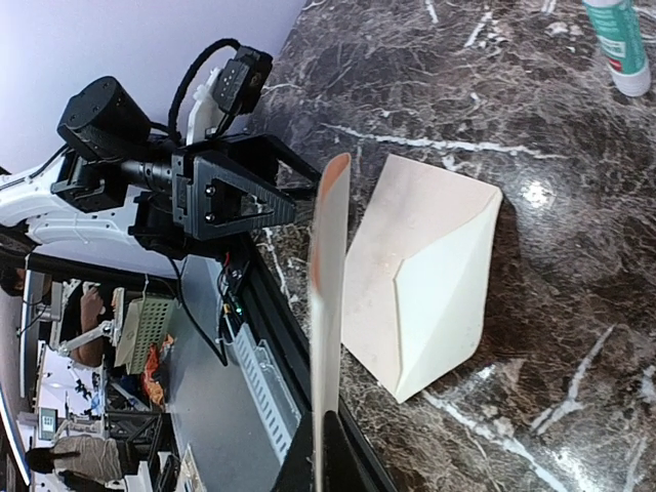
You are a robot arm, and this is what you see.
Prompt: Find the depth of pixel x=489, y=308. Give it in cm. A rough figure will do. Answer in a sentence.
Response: The distance between the lens and pixel x=489, y=308 is 19 centimeters.

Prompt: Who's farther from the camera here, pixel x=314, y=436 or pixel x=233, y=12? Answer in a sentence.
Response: Of pixel x=314, y=436 and pixel x=233, y=12, the one sitting further away is pixel x=233, y=12.

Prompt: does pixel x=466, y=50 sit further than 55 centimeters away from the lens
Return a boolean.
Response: False

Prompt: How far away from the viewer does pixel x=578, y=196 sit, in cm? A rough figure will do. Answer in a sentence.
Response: From the viewpoint of this photo, pixel x=578, y=196 is 16 centimeters away.

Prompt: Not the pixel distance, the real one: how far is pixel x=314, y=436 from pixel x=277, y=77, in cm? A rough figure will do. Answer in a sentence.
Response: As the crow flies, pixel x=314, y=436 to pixel x=277, y=77 is 57 centimeters.

